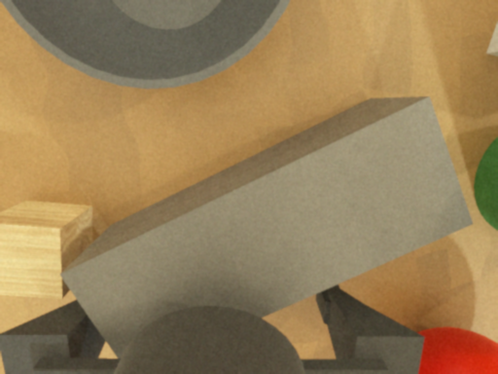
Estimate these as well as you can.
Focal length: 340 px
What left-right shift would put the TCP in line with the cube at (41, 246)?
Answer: 7.2 centimeters to the left
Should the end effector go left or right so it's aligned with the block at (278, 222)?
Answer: right
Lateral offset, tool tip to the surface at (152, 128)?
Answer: 3.2 centimeters to the left
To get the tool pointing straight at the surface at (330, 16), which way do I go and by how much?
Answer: 5.0 centimeters to the right / 13.1 centimeters up
